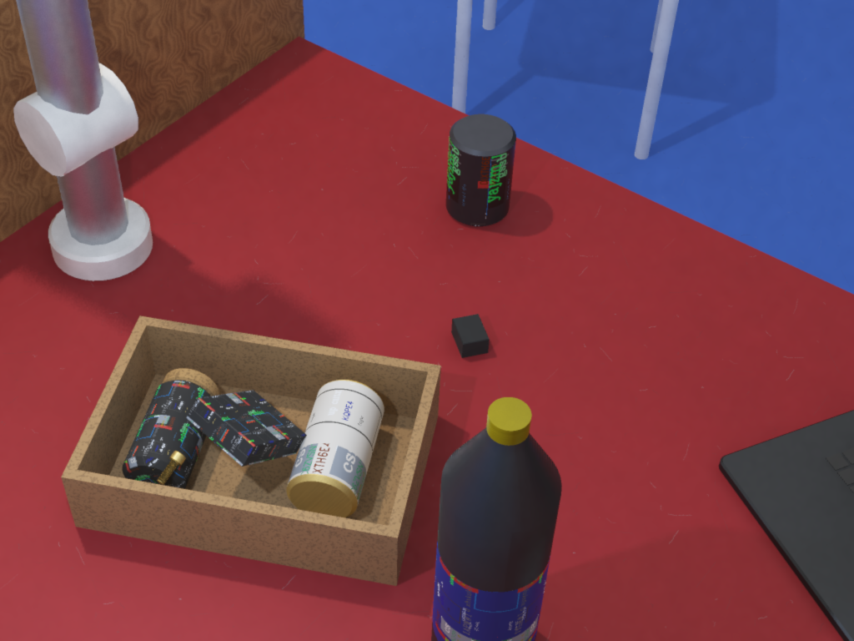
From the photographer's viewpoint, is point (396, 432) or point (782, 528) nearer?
point (782, 528)

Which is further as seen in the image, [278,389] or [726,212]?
[726,212]

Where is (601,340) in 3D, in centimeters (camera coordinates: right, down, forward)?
(18.4, 2.1, 135.8)

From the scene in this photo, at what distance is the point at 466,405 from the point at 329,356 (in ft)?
0.506

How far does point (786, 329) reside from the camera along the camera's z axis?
4.517ft

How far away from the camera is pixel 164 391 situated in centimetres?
121.3

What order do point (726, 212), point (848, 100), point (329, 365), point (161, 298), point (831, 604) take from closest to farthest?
point (831, 604), point (329, 365), point (161, 298), point (726, 212), point (848, 100)

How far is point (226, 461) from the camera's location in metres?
1.229

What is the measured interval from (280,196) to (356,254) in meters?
0.132

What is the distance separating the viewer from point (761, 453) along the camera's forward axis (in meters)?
1.244

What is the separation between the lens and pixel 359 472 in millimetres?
1165

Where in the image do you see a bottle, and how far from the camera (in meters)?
[494, 532], 0.907 meters

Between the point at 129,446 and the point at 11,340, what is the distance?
201 millimetres

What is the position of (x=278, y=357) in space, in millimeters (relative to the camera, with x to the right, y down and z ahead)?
(-143, 36, 1247)

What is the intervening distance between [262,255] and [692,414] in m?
0.500

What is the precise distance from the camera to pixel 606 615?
112.9 cm

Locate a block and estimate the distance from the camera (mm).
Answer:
(469, 335), 1326 mm

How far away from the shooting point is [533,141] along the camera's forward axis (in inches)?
103.68

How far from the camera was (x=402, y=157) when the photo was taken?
5.110ft
